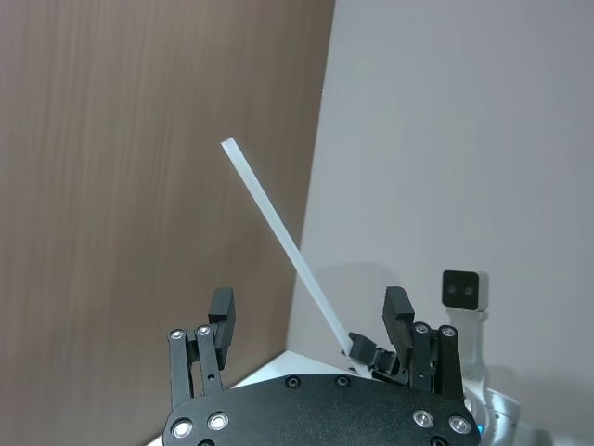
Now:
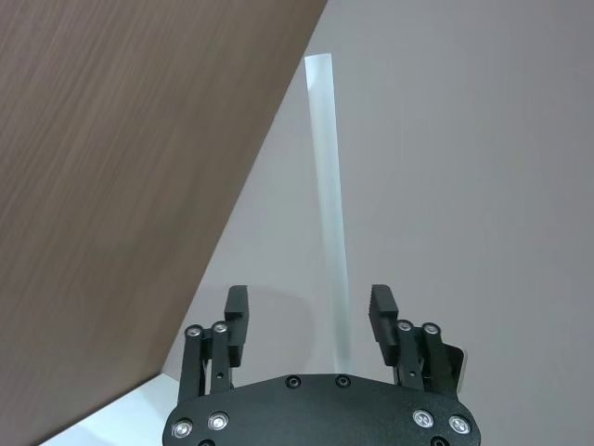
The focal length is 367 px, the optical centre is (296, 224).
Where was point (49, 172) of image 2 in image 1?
[156, 217]
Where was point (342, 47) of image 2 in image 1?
[359, 31]
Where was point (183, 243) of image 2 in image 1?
[269, 242]
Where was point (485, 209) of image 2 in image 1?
[539, 135]
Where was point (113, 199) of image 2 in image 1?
[203, 223]
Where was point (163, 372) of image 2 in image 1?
[288, 348]
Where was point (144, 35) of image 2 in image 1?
[187, 106]
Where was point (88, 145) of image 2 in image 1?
[174, 192]
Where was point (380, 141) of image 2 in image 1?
[417, 104]
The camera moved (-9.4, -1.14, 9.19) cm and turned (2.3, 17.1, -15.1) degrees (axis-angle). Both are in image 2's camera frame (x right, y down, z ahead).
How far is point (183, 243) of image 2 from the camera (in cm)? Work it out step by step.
Match in image 1: (269, 242)
Lens distortion: small
Without the rotation = (269, 242) rotated by (-2.3, -17.1, 15.1) degrees = (148, 235)
Shift in x = 148 − 183 = -35 px
Pixels from centre = 148 − 296 = -148 px
Depth = (focal length × move right − pixels from centre × move ahead) / shift = (367 × (-9.4) − (-148) × 9.19) / (-35) = (-3449.8 − (-1360.12)) / (-35) = -2089.68 / (-35) = 59.7 cm
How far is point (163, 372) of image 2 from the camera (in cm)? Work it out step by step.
Match in image 1: (288, 348)
Lens distortion: small
Without the rotation = (288, 348) rotated by (-2.3, -17.1, 15.1) degrees = (137, 352)
Shift in x = 137 − 163 = -26 px
Pixels from centre = 137 − 296 = -159 px
Depth = (focal length × move right − pixels from centre × move ahead) / shift = (367 × (-9.4) − (-159) × 9.19) / (-26) = (-3449.8 − (-1461.21)) / (-26) = -1988.59 / (-26) = 76.5 cm
